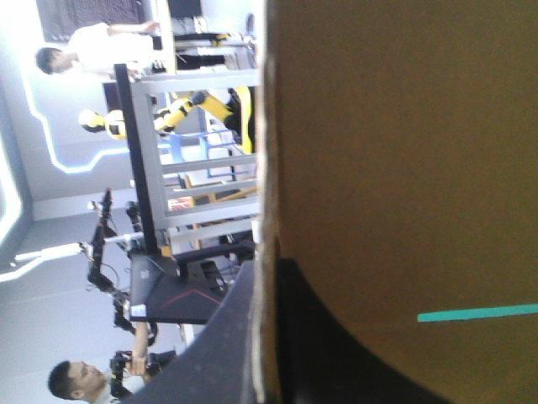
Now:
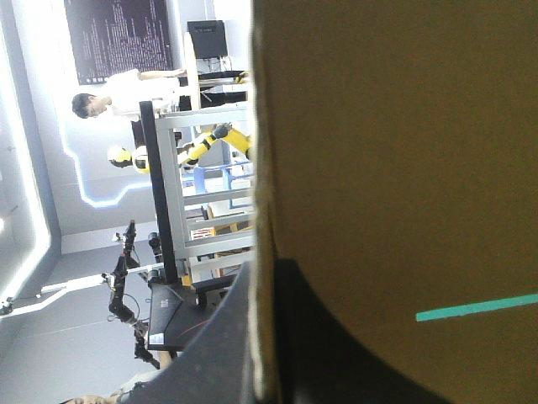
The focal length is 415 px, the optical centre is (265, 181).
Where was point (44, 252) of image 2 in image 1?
[16, 218]
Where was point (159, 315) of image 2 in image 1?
[140, 286]
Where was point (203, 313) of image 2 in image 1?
[184, 284]
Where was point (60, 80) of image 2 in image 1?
[25, 38]
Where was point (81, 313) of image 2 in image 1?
[56, 280]
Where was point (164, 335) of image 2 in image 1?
[146, 307]
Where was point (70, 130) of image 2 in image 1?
[36, 90]
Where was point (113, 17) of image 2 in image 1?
out of view
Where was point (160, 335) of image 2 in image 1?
[142, 307]
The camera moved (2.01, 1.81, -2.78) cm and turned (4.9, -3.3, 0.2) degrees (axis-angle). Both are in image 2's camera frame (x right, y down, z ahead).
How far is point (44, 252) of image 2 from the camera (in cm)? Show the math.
Match in image 1: (16, 218)
Lens distortion: small
With the camera's turn undone = (16, 218) rotated by (-4.9, 3.3, -0.2) degrees = (45, 253)
Disparity in x = 45 - 44 = 1 px, too small to triangulate
Depth by eye ≈ 473.0 cm
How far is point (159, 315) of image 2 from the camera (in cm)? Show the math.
Match in image 1: (140, 286)
Lens distortion: small
With the camera's turn undone = (140, 286) rotated by (-4.9, 3.3, -0.2) degrees = (163, 323)
Disparity in y = 323 - 315 = 8 px, too small to triangulate
Depth by eye ≈ 138.6 cm
